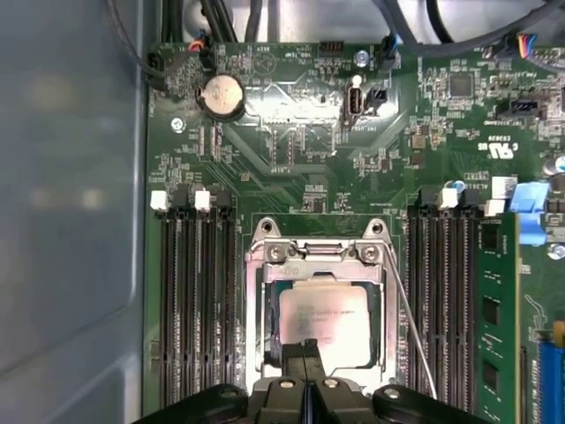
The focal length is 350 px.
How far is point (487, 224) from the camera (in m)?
0.163
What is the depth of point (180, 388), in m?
0.174
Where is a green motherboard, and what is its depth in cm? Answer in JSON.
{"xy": [306, 162], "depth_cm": 17.9}
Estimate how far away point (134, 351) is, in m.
0.171
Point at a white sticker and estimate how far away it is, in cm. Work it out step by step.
Pixel: (503, 185)
Opposite edges: (492, 188), (515, 188)
Size in pixels = 515 - 492 = 23 px
Real size: about 1.2 cm
Depth = focal length * real size / size in pixels = 350 * 1.2 / 23 = 18.3 cm
